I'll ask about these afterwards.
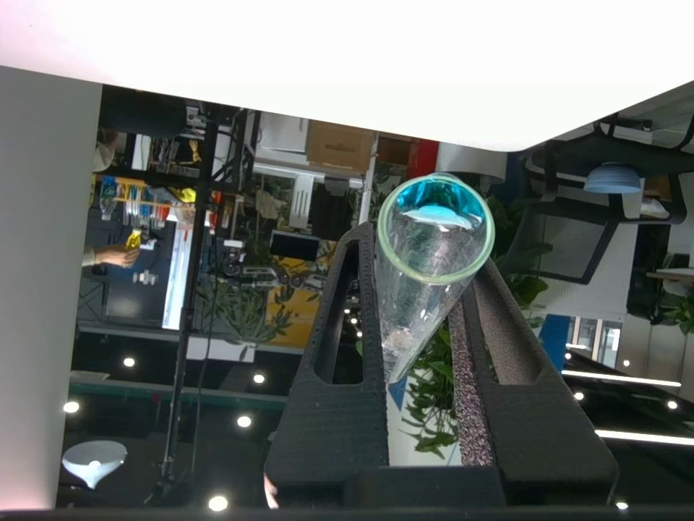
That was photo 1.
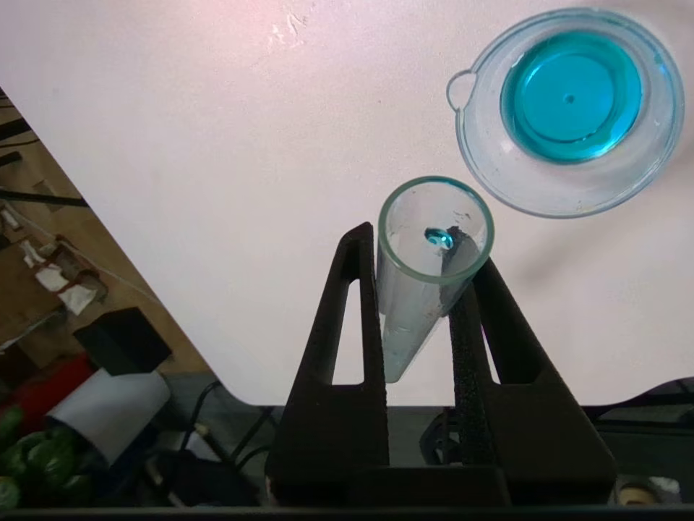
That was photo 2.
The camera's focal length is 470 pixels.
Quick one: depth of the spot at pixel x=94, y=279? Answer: Close to 2.20 metres.
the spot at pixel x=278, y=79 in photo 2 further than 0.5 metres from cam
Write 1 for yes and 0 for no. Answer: 0
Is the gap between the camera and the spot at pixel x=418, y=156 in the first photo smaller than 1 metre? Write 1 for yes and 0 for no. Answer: 0
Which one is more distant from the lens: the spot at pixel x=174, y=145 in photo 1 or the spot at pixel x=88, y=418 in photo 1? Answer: The spot at pixel x=88, y=418 in photo 1 lies farther out.
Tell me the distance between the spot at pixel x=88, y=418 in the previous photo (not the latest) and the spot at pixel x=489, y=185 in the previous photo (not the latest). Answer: They're about 3.73 metres apart.
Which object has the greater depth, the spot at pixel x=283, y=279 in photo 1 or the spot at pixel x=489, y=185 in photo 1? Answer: Probably the spot at pixel x=283, y=279 in photo 1.
